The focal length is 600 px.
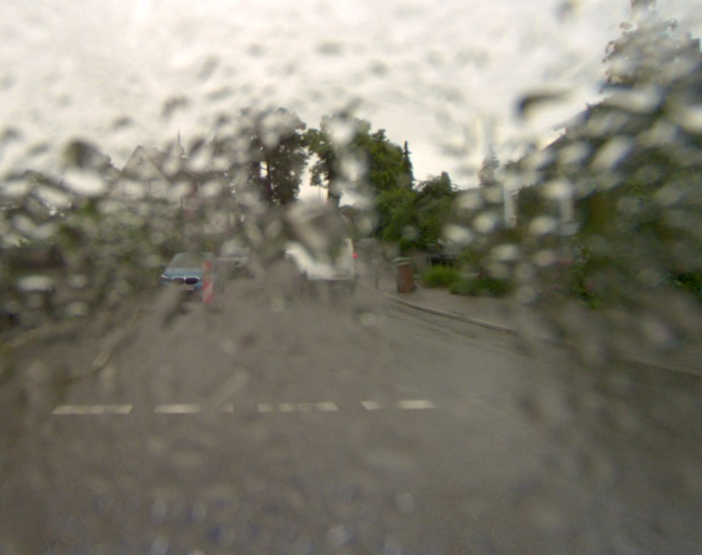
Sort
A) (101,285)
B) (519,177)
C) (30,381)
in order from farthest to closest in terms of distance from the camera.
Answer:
(519,177) → (101,285) → (30,381)

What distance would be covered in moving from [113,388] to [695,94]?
823 inches

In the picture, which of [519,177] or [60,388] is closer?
[60,388]

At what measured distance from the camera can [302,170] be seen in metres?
79.2

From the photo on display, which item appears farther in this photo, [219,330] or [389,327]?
[389,327]

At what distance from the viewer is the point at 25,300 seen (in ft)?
30.7

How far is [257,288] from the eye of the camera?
2253 cm

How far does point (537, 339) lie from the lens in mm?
11345

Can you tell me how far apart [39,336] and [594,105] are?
18230mm

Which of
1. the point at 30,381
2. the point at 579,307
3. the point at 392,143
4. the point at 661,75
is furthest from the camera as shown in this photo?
the point at 392,143

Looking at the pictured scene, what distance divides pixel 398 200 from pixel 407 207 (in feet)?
2.43

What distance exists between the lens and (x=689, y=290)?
46.9 ft

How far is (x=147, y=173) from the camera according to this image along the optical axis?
158 ft

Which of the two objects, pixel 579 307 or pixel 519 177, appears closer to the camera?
pixel 579 307

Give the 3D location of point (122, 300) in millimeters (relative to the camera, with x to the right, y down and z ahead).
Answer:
(-6719, 700, 16352)

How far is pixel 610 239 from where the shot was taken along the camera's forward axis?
14189 millimetres

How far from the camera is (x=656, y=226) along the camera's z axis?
14.2 m

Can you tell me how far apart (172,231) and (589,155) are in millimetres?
17243

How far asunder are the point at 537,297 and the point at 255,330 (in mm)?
6145

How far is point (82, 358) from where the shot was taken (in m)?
8.38

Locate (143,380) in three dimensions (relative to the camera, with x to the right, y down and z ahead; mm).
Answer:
(-2742, 1349, 7388)

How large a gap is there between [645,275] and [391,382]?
28.0ft

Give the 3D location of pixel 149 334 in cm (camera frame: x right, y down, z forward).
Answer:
(-394, 113, 1097)
